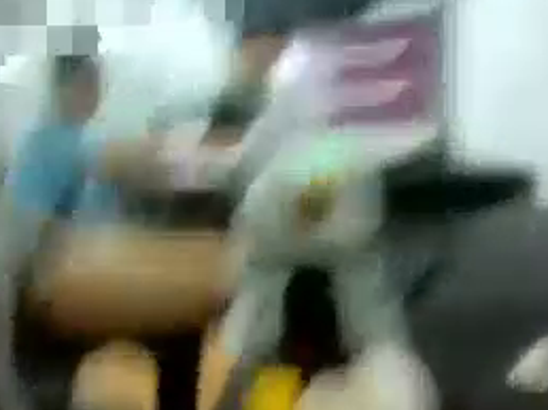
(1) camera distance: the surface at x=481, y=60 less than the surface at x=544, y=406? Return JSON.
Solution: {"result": false}
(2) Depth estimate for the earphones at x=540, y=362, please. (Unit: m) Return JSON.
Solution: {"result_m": 0.244}
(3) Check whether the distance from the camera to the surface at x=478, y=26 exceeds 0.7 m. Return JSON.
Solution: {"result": true}
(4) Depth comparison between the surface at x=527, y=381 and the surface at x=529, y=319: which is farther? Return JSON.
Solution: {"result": "surface at x=529, y=319"}
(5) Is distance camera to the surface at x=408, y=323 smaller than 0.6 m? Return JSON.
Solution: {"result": true}
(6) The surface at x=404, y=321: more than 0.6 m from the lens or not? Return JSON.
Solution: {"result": false}
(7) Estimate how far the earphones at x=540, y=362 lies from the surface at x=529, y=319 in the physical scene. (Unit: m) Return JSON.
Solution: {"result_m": 0.080}
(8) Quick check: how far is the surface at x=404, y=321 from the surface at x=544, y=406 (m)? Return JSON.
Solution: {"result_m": 0.188}
